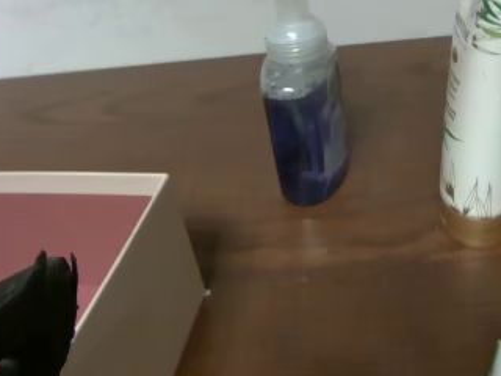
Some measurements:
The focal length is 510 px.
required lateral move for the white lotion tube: Right
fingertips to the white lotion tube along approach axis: 0.176 meters
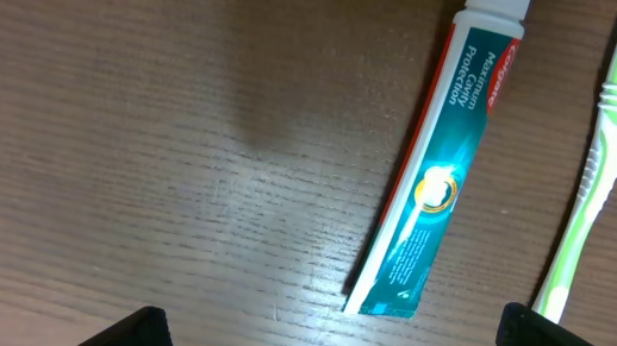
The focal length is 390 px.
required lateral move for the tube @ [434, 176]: Right
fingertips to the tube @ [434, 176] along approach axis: 0.051 meters
